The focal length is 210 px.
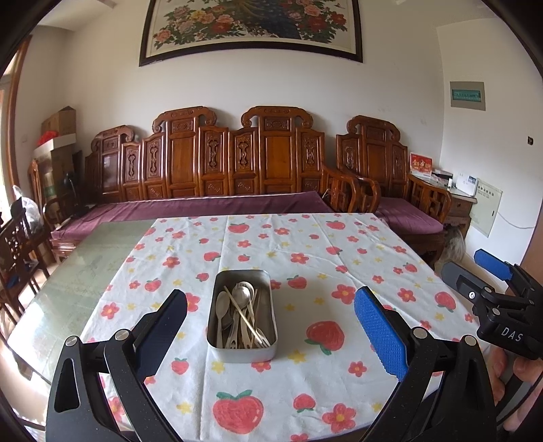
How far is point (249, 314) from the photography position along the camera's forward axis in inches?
15.95

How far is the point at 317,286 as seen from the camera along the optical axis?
50.7 centimetres

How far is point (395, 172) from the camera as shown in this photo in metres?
1.500

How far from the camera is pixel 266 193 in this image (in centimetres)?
149.6

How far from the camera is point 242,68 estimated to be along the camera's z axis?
1190 millimetres

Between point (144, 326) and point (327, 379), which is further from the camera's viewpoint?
point (327, 379)

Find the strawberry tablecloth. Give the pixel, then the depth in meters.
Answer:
(305, 258), 0.612 meters

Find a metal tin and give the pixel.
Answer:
(217, 343)

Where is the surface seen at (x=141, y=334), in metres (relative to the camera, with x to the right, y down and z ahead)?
(-0.054, 0.043, 0.067)

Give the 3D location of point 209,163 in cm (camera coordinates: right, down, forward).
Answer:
(-44.3, -49.4, 140.9)

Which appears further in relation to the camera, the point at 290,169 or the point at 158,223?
the point at 290,169

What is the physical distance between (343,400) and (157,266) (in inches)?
22.84

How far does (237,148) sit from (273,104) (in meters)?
0.432

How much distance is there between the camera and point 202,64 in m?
1.138

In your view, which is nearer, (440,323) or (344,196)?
(440,323)

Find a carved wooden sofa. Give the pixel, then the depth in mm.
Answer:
(238, 163), 1429 mm

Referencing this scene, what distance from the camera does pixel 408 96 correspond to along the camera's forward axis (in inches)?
50.99

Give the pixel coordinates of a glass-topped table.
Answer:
[85,272]

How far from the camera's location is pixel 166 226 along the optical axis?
780 mm

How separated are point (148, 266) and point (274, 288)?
0.387m

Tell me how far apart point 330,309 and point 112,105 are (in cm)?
209.0
